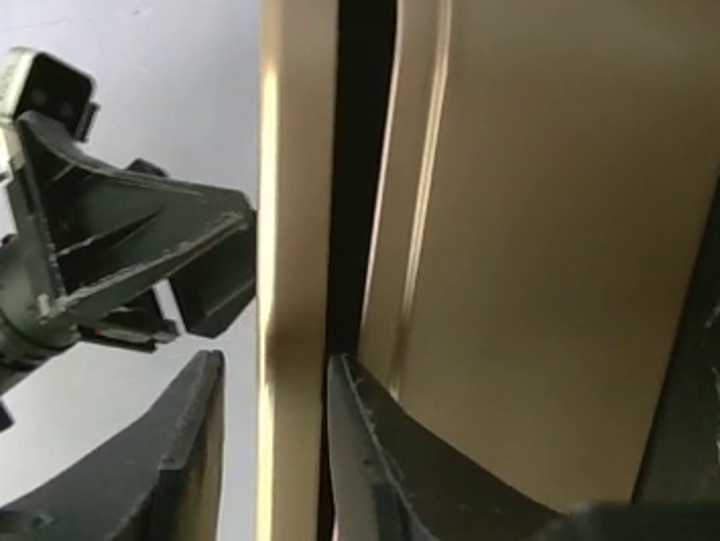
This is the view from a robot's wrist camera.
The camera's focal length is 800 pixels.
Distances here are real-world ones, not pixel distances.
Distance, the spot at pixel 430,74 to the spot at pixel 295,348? Around 0.052 m.
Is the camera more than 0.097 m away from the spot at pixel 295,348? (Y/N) Y
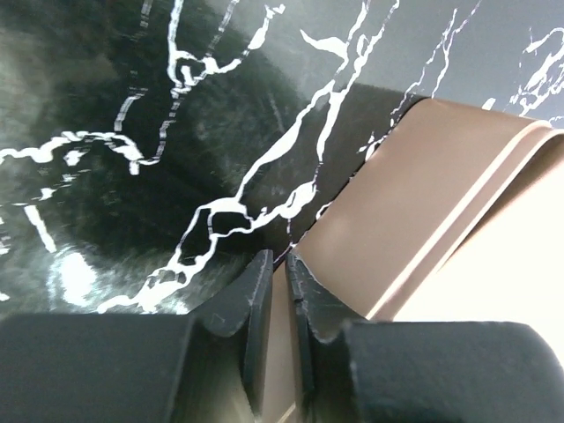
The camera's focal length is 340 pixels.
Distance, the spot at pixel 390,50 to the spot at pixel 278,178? Around 0.074 m.
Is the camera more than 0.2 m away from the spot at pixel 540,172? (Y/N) N
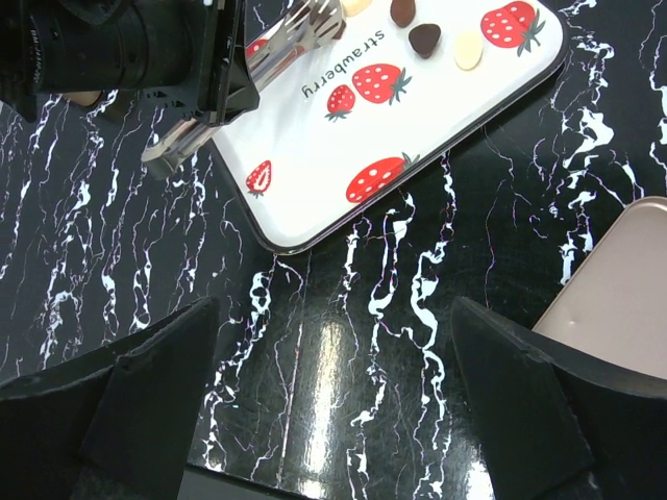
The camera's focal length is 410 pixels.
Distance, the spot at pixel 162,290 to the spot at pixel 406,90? Around 0.351 m.
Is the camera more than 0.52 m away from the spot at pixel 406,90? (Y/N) N
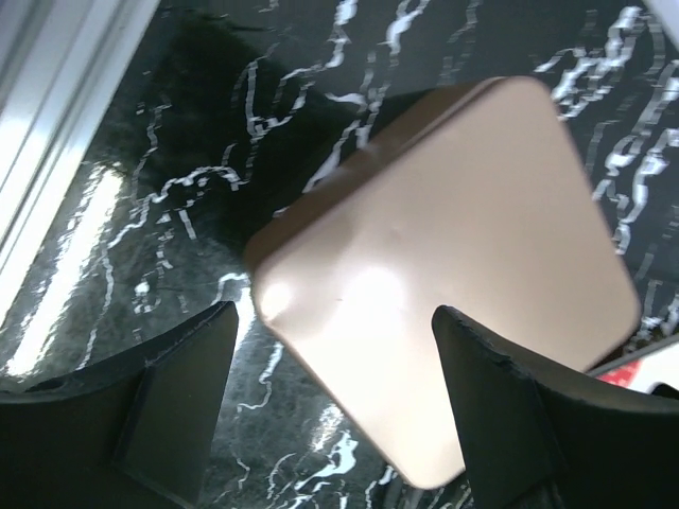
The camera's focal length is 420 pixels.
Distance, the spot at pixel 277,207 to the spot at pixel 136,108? Around 0.089 m.
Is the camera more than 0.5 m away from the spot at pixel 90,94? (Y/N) N
